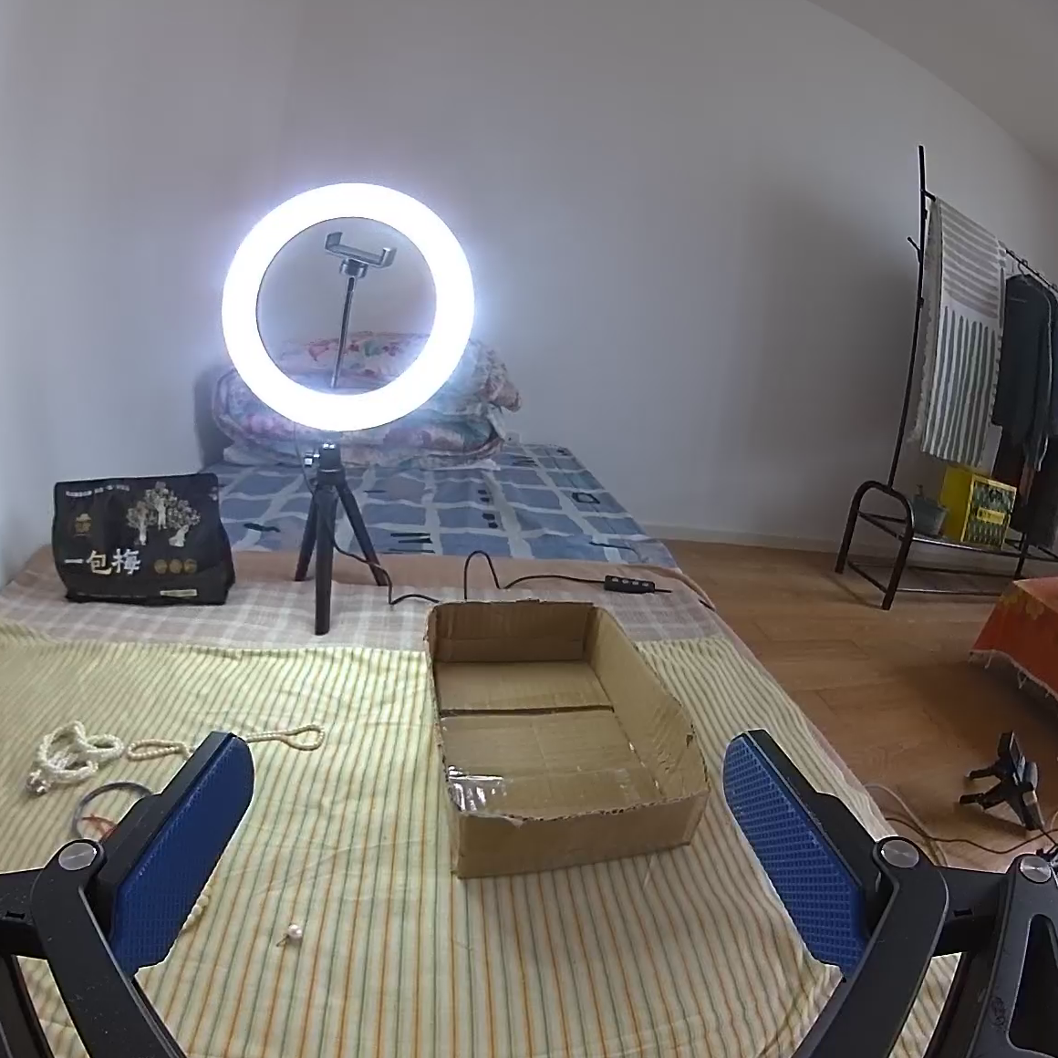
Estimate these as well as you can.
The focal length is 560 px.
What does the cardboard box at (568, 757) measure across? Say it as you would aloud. nineteen centimetres
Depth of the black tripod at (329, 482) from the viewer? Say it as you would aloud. fifty-nine centimetres
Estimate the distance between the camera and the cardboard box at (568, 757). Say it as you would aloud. forty-one centimetres
